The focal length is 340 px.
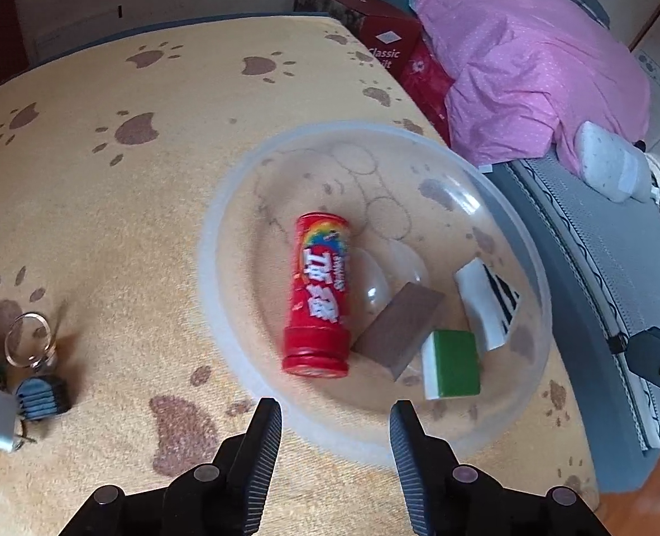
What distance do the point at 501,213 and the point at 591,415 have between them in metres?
0.975

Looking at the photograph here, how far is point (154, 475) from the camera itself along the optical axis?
0.137 metres

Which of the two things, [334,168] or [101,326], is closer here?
[101,326]

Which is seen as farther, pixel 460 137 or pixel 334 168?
pixel 460 137

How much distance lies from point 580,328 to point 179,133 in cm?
109.6

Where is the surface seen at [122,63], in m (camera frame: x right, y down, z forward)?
(-0.224, -0.236, 0.280)

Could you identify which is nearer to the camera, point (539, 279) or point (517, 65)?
point (539, 279)

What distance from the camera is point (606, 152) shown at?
34.82 inches

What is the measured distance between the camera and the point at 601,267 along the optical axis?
808 mm

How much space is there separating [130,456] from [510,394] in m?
0.241

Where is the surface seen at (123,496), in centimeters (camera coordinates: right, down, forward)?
(-5.2, 5.4, 6.0)

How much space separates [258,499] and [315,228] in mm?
144

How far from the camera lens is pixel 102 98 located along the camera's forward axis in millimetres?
250

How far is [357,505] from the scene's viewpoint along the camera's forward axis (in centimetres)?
15.2

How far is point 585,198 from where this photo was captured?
36.95 inches

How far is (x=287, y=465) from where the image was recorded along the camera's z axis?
15.6cm

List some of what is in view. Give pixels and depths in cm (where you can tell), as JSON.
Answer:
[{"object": "green-and-white block", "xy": [450, 364], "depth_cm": 18.1}, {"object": "brown block", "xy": [397, 328], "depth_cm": 18.4}, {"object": "metal ring", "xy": [28, 331]}, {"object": "orange paw-print cloth", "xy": [108, 208], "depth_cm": 20.0}, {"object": "clear plastic bowl", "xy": [243, 381]}, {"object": "red candy tube", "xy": [318, 297], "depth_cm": 17.2}]

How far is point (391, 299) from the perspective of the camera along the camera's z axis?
212 millimetres
